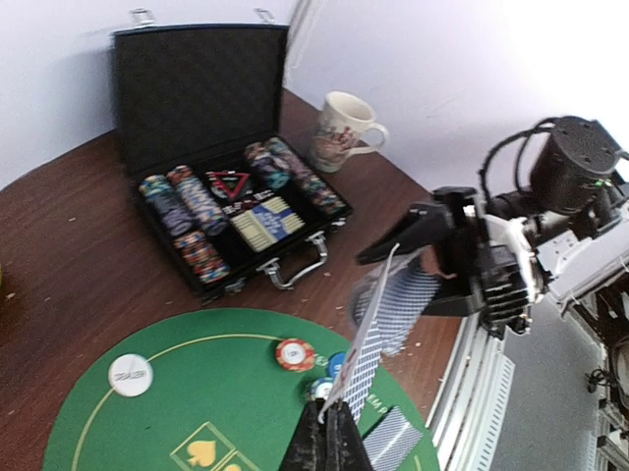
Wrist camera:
- lens-to-patterned mug located at (344, 132) distance: 21.6 inches.
- dist the patterned mug located at (344, 132) to point (363, 226): 6.6 inches.
- range to the open black case located at (231, 196): 18.8 inches.
- depth reading for point (449, 144): 28.2 inches.
- point (460, 219) camera depth: 9.3 inches.
- camera range to point (277, 316): 16.5 inches.
- 3D distance between the open black case located at (231, 196) and point (269, 134): 6.6 inches.
- measured distance point (301, 364) to point (449, 144): 23.7 inches.
